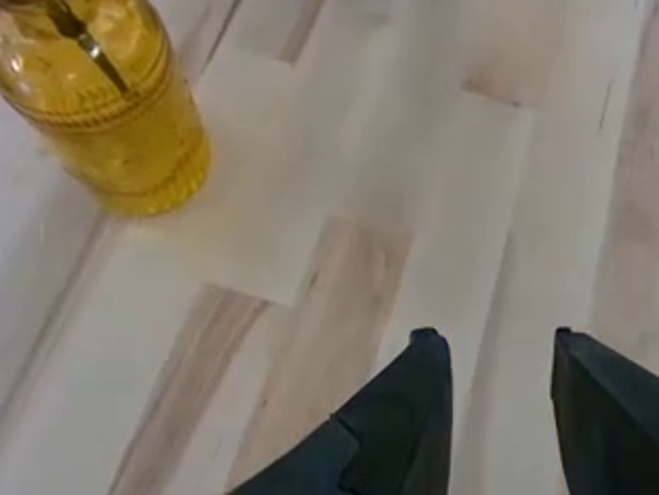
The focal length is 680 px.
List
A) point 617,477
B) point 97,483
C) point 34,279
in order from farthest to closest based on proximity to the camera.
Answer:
point 34,279 → point 97,483 → point 617,477

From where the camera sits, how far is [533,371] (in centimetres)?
29.8

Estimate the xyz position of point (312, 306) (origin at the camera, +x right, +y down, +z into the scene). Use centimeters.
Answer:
(-0.6, 2.7, 31.7)

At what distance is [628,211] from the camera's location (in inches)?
12.79

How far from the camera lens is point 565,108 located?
350 mm

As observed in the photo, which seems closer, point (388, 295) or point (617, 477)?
point (617, 477)

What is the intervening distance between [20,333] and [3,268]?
33 millimetres

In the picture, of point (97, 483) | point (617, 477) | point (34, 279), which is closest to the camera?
point (617, 477)

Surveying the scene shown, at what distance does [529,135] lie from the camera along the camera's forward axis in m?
0.345

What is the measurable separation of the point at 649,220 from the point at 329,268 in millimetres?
161

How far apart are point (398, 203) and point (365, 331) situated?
0.067m

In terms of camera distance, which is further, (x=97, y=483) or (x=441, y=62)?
(x=441, y=62)

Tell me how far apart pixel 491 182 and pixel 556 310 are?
2.87 inches

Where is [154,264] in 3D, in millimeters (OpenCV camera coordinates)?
(-78, 8, 330)

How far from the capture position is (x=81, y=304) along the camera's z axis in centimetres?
32.5

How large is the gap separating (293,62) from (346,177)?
0.076 metres

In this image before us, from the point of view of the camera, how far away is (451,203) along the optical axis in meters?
0.333

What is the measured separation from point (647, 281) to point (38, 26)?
27.5 cm

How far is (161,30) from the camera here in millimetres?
280

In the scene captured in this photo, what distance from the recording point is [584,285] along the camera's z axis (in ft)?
1.023

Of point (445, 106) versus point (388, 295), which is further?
point (445, 106)

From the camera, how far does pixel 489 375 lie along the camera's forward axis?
0.980 feet

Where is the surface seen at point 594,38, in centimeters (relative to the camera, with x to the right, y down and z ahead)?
(15.0, -11.9, 36.7)
